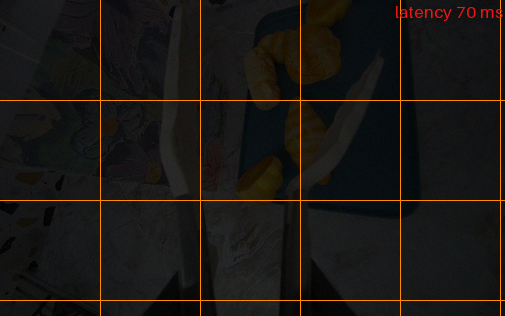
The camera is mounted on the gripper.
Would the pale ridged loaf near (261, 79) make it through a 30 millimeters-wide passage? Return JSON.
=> {"answer": false}
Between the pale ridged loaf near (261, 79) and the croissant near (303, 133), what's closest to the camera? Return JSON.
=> {"answer": "croissant"}
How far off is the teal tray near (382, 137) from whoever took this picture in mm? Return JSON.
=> {"answer_mm": 271}
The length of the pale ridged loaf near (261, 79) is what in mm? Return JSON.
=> {"answer_mm": 109}
